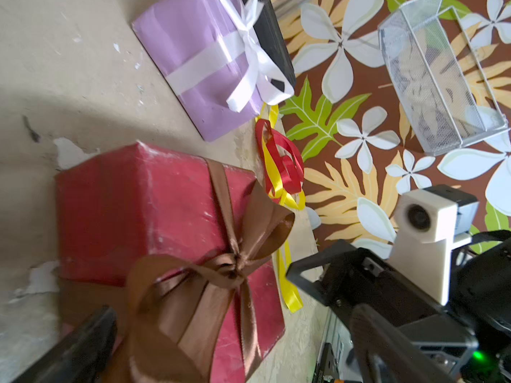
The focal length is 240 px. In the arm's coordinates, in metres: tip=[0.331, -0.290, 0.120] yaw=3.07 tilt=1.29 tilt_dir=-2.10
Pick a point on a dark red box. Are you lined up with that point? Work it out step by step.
Dark red box: pixel (137, 205)
Spot straight below the gripper: (87, 329)
Error right in the picture ≈ -0.032 m, ignoring height (the point only appears right of the landing spot because of the viewpoint)
Error up in the picture ≈ 0.043 m
Picture right, in the arm's axes = (cos(yaw), sin(yaw)) = (cos(3.07), sin(3.07)) = (-0.997, 0.072)
Picture up, in the arm's axes = (-sin(yaw), cos(yaw)) = (-0.072, -0.997)
Move = error right × picture right + error up × picture up = -0.032 × (-0.997, 0.072) + 0.043 × (-0.072, -0.997) = (0.029, -0.045) m
Target = tip + move = (0.331, -0.290) + (0.029, -0.045) = (0.360, -0.335) m
Length of the move = √(0.029² + (-0.045)²) = 0.054 m
Lined up (within 0.02 m)? 0.054 ≥ 0.02, so no
